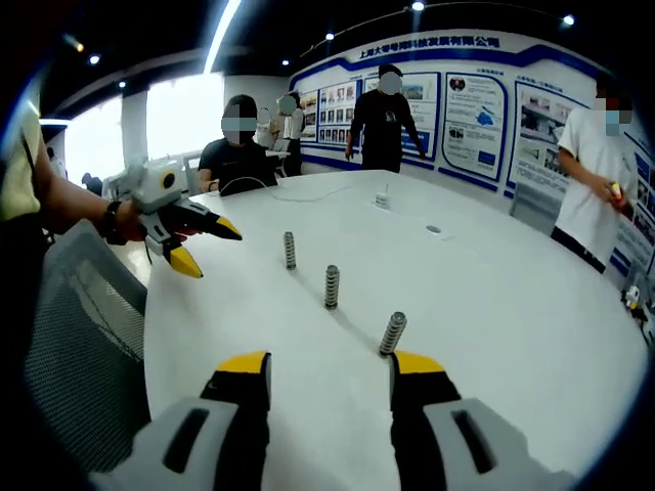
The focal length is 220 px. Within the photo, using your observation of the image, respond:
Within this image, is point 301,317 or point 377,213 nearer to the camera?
point 301,317

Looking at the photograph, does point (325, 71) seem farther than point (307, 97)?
No

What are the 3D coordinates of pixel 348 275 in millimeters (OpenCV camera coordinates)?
(26, 35, 320)

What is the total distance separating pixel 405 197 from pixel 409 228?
27.9cm

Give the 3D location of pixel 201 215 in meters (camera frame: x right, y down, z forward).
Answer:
(-0.193, -0.054, 0.275)

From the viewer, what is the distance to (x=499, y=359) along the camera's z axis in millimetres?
175

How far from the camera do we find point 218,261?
336 millimetres

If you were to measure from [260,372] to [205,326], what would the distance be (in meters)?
0.183

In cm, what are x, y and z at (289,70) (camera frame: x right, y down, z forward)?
(-92.7, -400.8, 342.2)

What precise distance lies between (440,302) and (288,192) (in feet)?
1.950

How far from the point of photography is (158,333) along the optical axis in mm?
190

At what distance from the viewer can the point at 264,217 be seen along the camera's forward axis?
0.509 meters

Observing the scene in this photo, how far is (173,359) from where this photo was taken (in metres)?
0.167

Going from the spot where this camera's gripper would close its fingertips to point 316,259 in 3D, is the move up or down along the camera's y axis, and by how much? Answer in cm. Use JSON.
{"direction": "up", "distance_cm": 5.0}

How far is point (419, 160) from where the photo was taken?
2187 mm

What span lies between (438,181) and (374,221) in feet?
6.691

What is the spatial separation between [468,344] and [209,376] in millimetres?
287

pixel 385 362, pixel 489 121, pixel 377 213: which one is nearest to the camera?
pixel 385 362

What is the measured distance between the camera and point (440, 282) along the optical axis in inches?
12.08

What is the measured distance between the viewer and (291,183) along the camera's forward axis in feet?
2.712

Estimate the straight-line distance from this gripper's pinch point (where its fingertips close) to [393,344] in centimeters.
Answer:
8.8

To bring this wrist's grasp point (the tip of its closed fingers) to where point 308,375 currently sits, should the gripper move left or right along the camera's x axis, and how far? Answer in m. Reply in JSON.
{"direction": "left", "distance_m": 0.025}

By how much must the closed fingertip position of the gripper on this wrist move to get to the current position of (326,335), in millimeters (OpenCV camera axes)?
(-9, 29, 98)

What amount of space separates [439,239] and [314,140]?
393.2 centimetres

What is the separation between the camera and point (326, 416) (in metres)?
0.143

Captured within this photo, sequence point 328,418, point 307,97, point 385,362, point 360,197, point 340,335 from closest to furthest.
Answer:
point 328,418 < point 385,362 < point 340,335 < point 360,197 < point 307,97

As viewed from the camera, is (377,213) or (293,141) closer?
(377,213)
